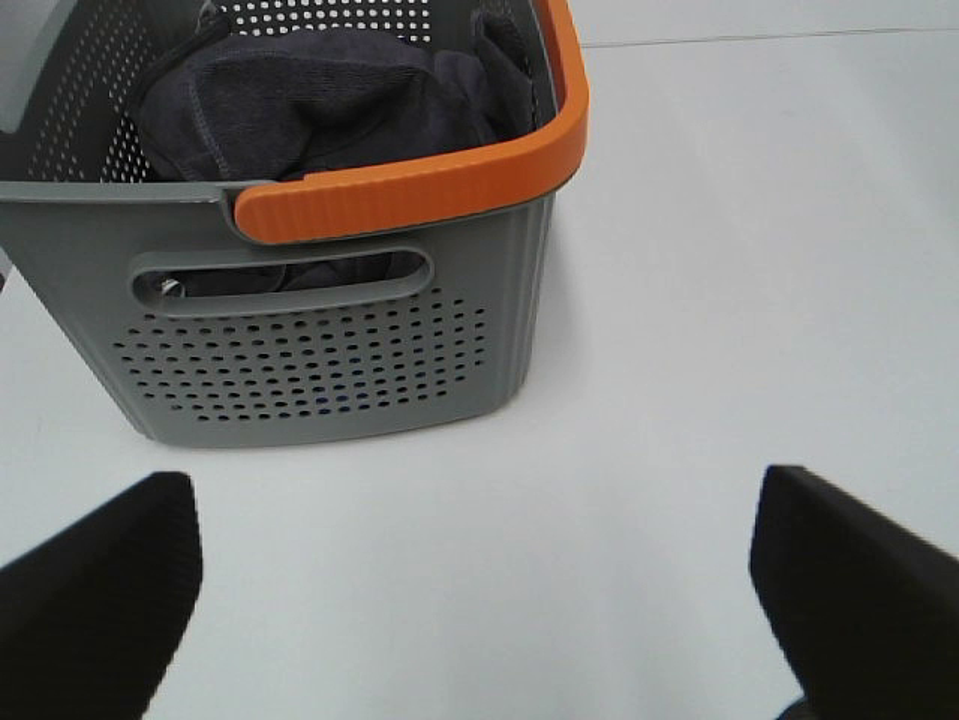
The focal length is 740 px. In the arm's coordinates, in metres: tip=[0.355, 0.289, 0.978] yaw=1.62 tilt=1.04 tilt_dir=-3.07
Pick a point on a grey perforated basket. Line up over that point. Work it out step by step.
Grey perforated basket: at (324, 347)
Going straight down, the gripper lands: below the picture
Offset right in the picture ≈ -0.072 m
Offset up in the picture ≈ 0.157 m
Picture right, in the arm's axes = (cos(yaw), sin(yaw)) = (cos(1.62), sin(1.62)) = (-0.049, 0.999)
Picture up, in the arm's axes = (-sin(yaw), cos(yaw)) = (-0.999, -0.049)
Move = offset right × picture right + offset up × picture up = -0.072 × (-0.049, 0.999) + 0.157 × (-0.999, -0.049) = (-0.153, -0.080) m
New position = tip + move = (0.355, 0.289) + (-0.153, -0.080) = (0.202, 0.209) m
Length of the move = √((-0.153)² + (-0.080)²) = 0.173 m
Lined up before the move (within 0.02 m)? 0.173 ≥ 0.02, so no
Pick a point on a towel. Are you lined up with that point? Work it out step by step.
Towel: at (324, 98)
Going straight down, the gripper lands: below the picture
Offset right in the picture ≈ -0.089 m
Offset up in the picture ≈ 0.317 m
Picture right, in the arm's axes = (cos(yaw), sin(yaw)) = (cos(1.62), sin(1.62)) = (-0.049, 0.999)
Picture up, in the arm's axes = (-sin(yaw), cos(yaw)) = (-0.999, -0.049)
Move = offset right × picture right + offset up × picture up = -0.089 × (-0.049, 0.999) + 0.317 × (-0.999, -0.049) = (-0.312, -0.104) m
New position = tip + move = (0.355, 0.289) + (-0.312, -0.104) = (0.043, 0.185) m
Length of the move = √((-0.312)² + (-0.104)²) = 0.329 m
Lined up (within 0.02 m)? 0.329 ≥ 0.02, so no
